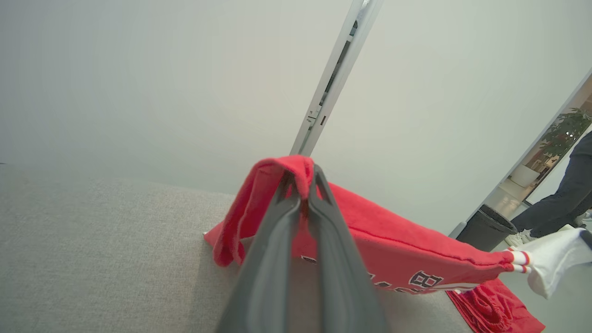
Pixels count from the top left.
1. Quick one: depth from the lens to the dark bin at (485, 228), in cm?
around 114 cm
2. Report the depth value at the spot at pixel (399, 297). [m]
around 0.38 m
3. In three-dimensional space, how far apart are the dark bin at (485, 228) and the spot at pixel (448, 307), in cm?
around 103 cm
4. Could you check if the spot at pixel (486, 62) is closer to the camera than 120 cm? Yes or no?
yes
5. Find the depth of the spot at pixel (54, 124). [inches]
around 24 in
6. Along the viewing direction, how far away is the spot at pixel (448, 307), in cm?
around 40 cm
